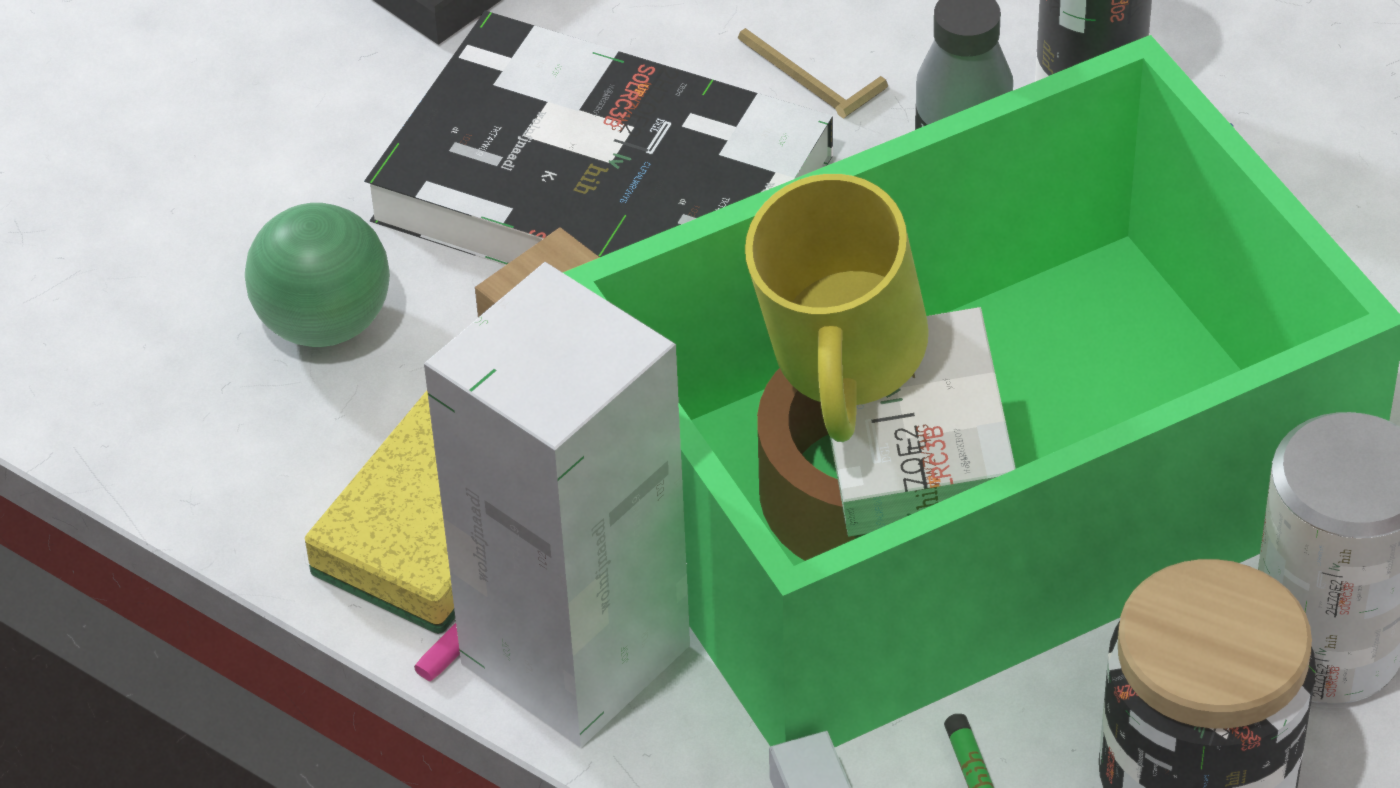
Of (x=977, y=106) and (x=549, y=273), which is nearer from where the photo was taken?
(x=549, y=273)

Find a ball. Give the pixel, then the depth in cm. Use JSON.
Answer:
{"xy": [317, 274], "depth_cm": 171.0}

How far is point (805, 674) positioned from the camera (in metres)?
1.552

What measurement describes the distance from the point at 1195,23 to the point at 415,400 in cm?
44.8

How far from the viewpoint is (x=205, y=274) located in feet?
5.877

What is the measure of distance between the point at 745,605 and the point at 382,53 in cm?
45.5

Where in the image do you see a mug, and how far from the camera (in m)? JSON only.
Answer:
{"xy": [831, 265], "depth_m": 1.639}

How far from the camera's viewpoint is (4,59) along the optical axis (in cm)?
189.1

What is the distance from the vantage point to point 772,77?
1.868 metres

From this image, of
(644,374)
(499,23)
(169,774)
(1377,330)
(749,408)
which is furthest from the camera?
(499,23)

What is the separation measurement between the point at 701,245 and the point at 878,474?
0.130 meters

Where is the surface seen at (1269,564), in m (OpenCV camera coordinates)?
(0.237, 0.071, 1.569)

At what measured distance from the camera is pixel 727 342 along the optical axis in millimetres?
1693

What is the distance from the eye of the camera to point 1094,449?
5.084 ft

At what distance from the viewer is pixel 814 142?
1798 millimetres

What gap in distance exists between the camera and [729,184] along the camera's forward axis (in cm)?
178.1

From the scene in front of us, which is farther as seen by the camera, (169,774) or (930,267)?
(930,267)

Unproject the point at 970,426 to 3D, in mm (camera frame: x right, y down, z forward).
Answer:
(115, 14, 1605)

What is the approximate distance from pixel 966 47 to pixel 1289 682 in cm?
35.0
